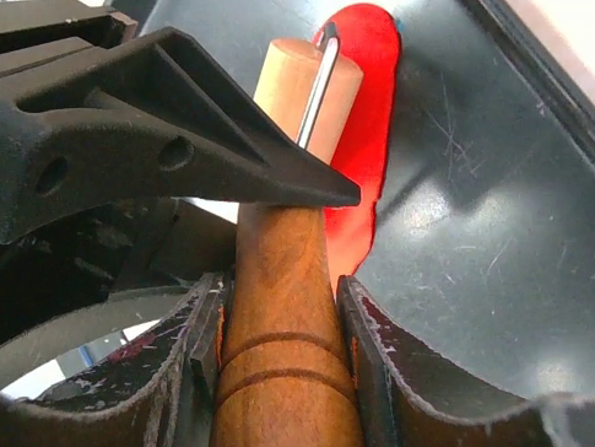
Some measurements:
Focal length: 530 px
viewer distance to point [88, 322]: 134 millimeters.
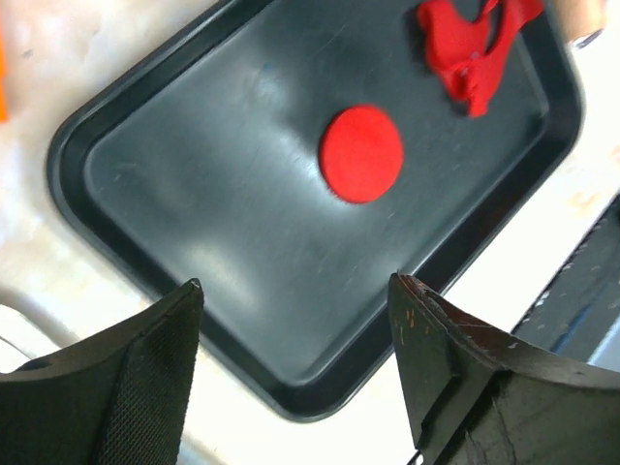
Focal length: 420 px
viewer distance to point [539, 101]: 355 millimeters.
